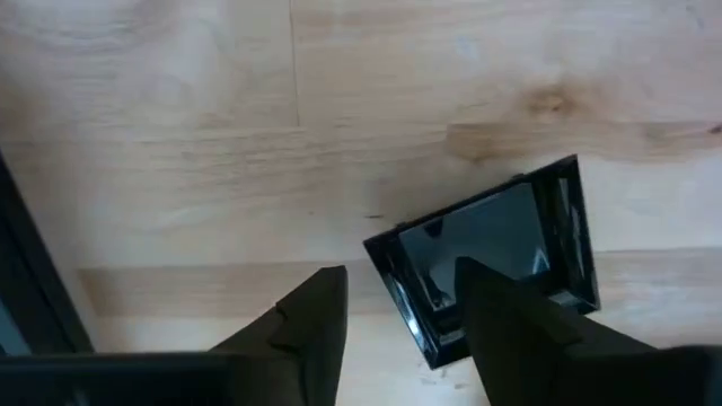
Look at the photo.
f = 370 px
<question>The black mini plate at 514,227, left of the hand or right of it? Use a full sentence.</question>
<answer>To line up with the black mini plate at 514,227, the gripper must shift right.</answer>
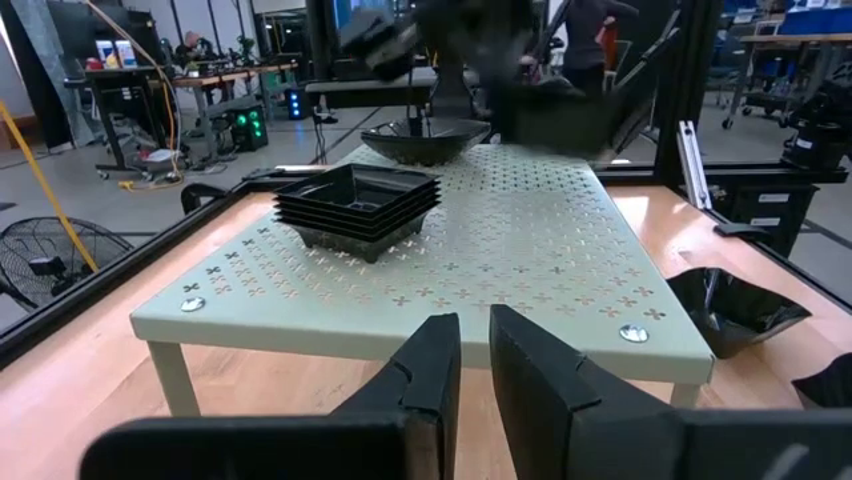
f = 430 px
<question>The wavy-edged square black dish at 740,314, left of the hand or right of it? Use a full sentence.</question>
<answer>To line up with the wavy-edged square black dish at 740,314, the gripper must shift right.</answer>
